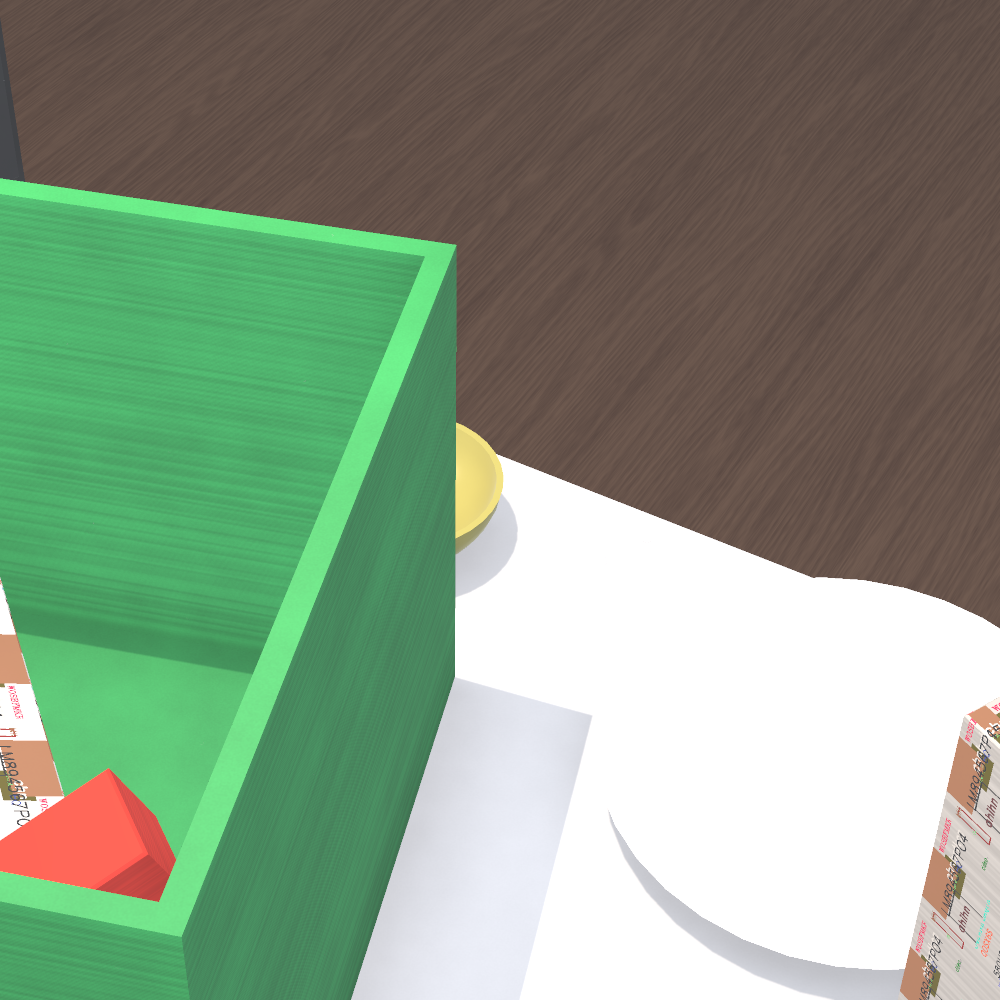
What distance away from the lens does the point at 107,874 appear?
26.91 inches

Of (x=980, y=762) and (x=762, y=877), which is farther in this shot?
(x=762, y=877)

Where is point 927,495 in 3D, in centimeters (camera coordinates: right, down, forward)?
(45.6, -0.5, 241.0)

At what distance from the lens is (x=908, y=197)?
281.3 cm

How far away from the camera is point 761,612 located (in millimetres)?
944

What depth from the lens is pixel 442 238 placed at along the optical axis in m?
2.734

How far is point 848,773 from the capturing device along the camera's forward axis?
0.892 m

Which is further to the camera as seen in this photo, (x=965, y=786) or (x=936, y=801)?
(x=936, y=801)

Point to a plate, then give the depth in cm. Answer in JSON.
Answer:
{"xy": [796, 758], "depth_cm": 89.7}

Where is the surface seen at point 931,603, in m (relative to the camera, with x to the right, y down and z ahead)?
(0.181, 0.043, 0.946)

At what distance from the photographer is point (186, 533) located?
89.7cm

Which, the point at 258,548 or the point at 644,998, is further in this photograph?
the point at 258,548

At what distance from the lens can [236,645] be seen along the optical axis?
0.935m

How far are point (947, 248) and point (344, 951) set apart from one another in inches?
82.24

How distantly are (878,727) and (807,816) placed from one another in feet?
0.187

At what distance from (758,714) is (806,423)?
1605 millimetres

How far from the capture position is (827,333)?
2.610m

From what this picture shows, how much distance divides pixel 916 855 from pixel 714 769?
85 millimetres
